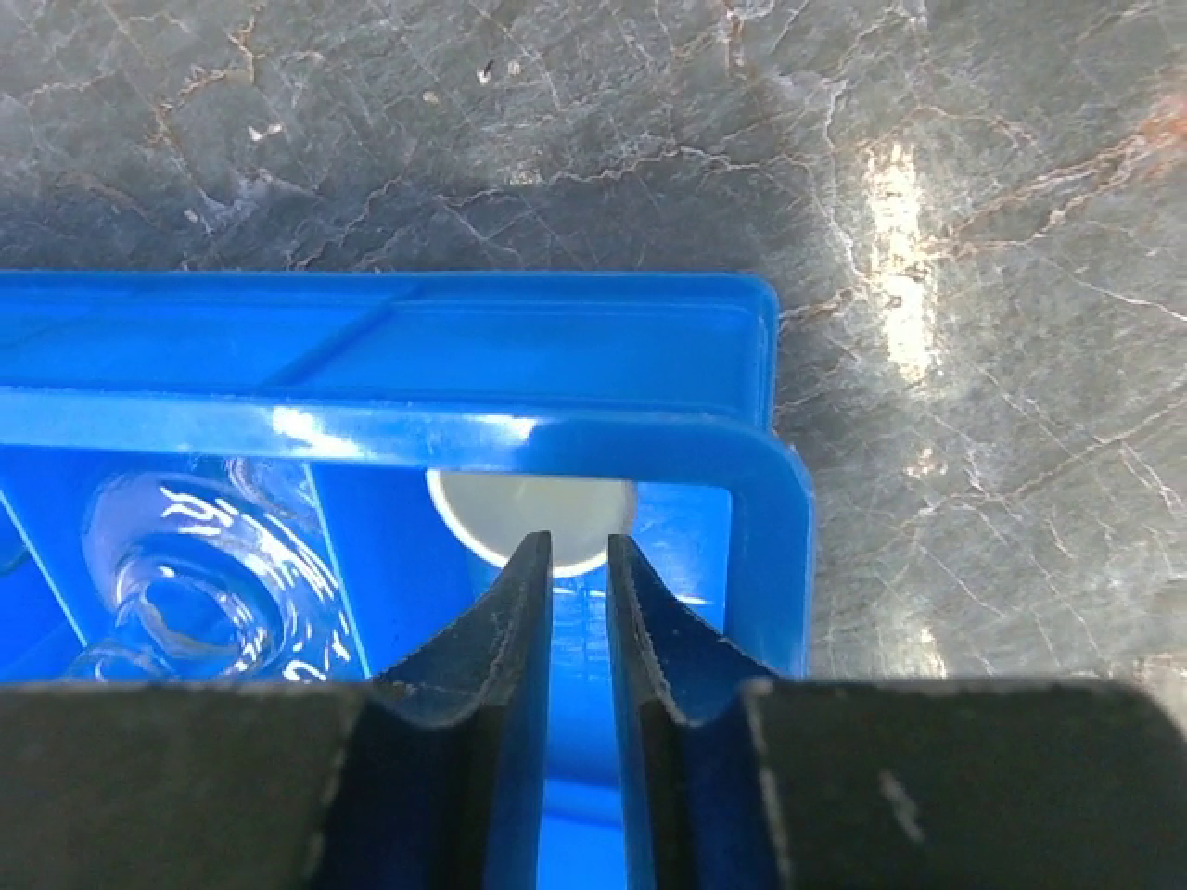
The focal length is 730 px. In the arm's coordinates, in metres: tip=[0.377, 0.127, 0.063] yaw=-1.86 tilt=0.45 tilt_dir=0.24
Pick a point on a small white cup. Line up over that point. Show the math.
Small white cup: pixel (488, 510)
Where the gripper would land: (591, 523)
Gap right in the image: about -0.021 m
Gap up in the image: about 0.002 m
Image right, in the arm's axes = (cos(yaw), sin(yaw)) = (cos(-1.86), sin(-1.86)) = (-0.285, -0.958)
Image up, in the arm's axes = (-sin(yaw), cos(yaw)) = (0.958, -0.285)
Move = gap right * image right + gap up * image up = -0.021 * (-0.285, -0.958) + 0.002 * (0.958, -0.285) = (0.008, 0.020) m
New position = tip + move = (0.377, 0.127) + (0.008, 0.020) = (0.385, 0.147) m
Distance to move = sqrt(0.008^2 + 0.020^2) = 0.022 m
Lined up before the move (within 0.02 m)? 0.022 >= 0.02, so no
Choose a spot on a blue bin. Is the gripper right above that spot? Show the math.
Blue bin: pixel (368, 379)
Where the gripper would land: (591, 523)
Gap right in the image: about -0.029 m
Gap up in the image: about 0.042 m
Image right, in the arm's axes = (cos(yaw), sin(yaw)) = (cos(-1.86), sin(-1.86)) = (-0.285, -0.958)
Image up, in the arm's axes = (-sin(yaw), cos(yaw)) = (0.958, -0.285)
Move = gap right * image right + gap up * image up = -0.029 * (-0.285, -0.958) + 0.042 * (0.958, -0.285) = (0.049, 0.016) m
New position = tip + move = (0.377, 0.127) + (0.049, 0.016) = (0.426, 0.143) m
Distance to move = sqrt(0.049^2 + 0.016^2) = 0.052 m
Lined up (within 0.02 m)? 0.052 >= 0.02, so no
